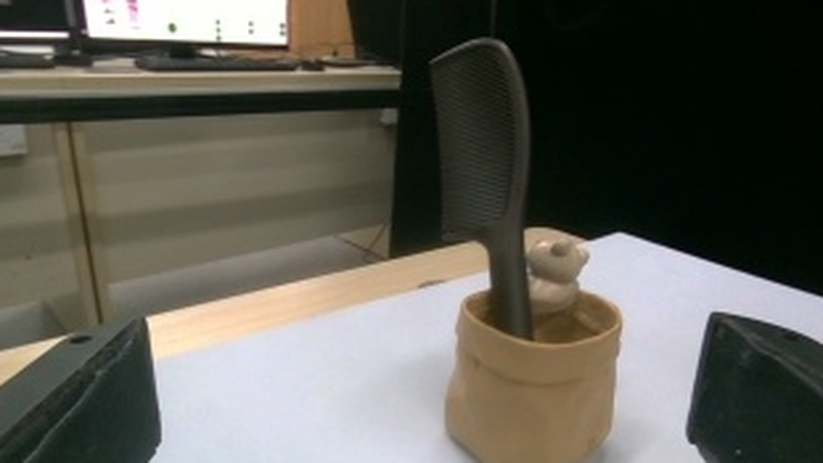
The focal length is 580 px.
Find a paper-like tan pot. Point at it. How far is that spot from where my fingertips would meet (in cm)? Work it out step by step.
Where the fingertips would meet: at (414, 340), depth ≈ 11.4 cm
Paper-like tan pot: at (530, 392), depth ≈ 24.9 cm
Forward = object depth − fingertip depth = 24.9 − 11.4 = 13.5 cm
Right of the fingertips ≈ 6.2 cm
Down from the fingertips ≈ 3.2 cm
Straight-line distance = √(forward² + right² + down²) = √(13.5² + 6.2² + 3.2²) = 15.2 cm
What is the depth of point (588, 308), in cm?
28.8
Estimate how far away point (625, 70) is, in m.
0.897
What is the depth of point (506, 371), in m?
0.248
